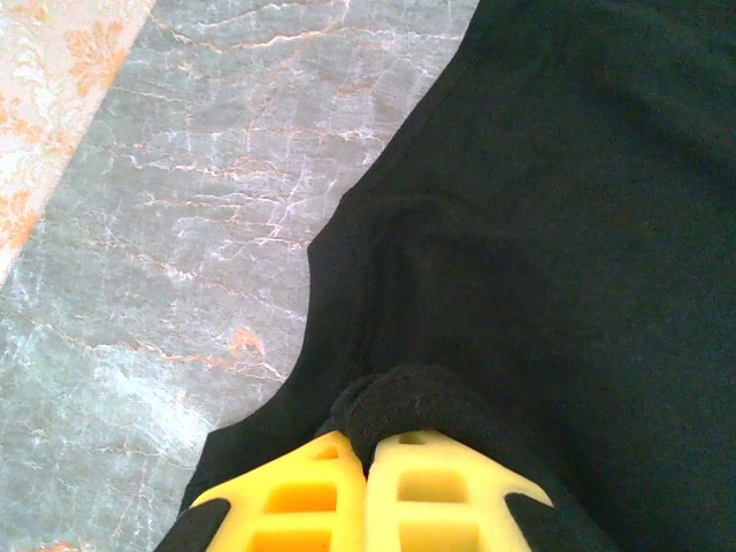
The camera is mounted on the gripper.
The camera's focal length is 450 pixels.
Point x=274, y=497 sits seven centimetres from the camera.
Point x=656, y=316 lies at a distance from point x=427, y=263 of about ten centimetres.
Measured from the camera, point x=580, y=326 is twenty centimetres away.
Subtracting the depth of point x=656, y=316 from that of point x=236, y=311 gives five centimetres.
The actual distance between point x=580, y=326 and point x=236, y=311 is close to seventeen centimetres.
The image puts point x=427, y=263 at a depth of twenty-two centimetres.
